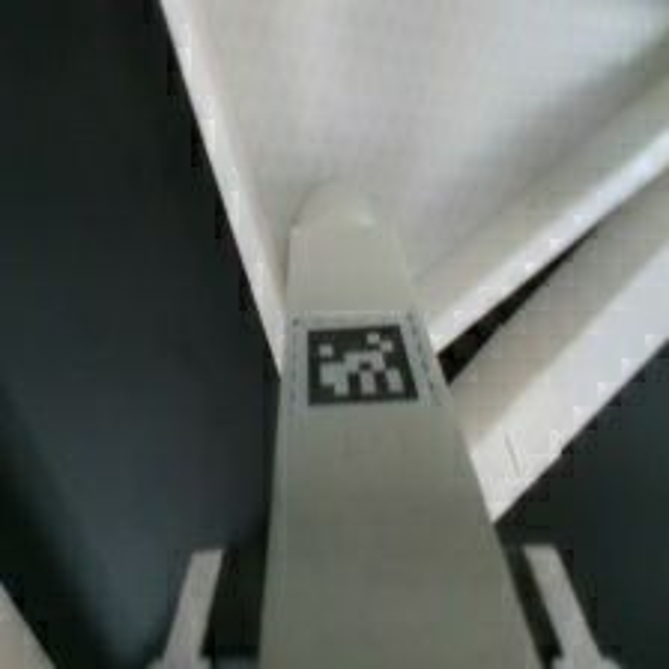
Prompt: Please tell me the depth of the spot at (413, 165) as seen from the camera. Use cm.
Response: about 17.4 centimetres

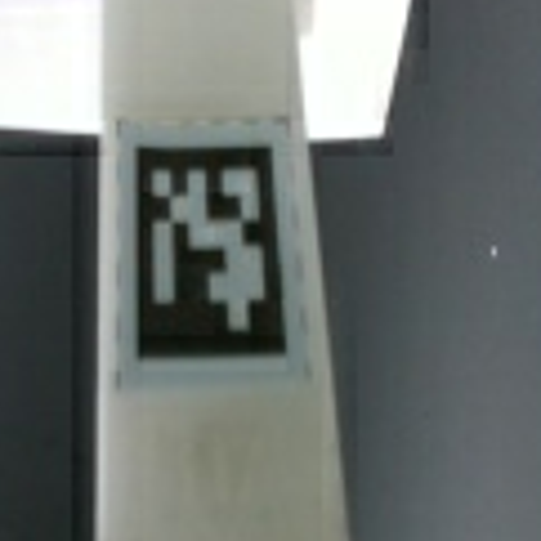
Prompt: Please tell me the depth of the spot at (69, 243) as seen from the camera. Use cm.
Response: about 24.5 centimetres

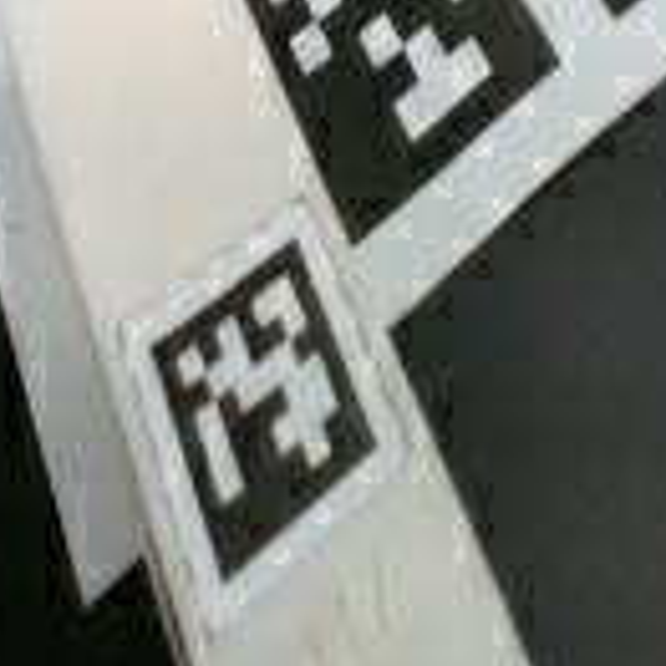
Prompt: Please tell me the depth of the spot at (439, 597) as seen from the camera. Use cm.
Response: about 8.6 centimetres

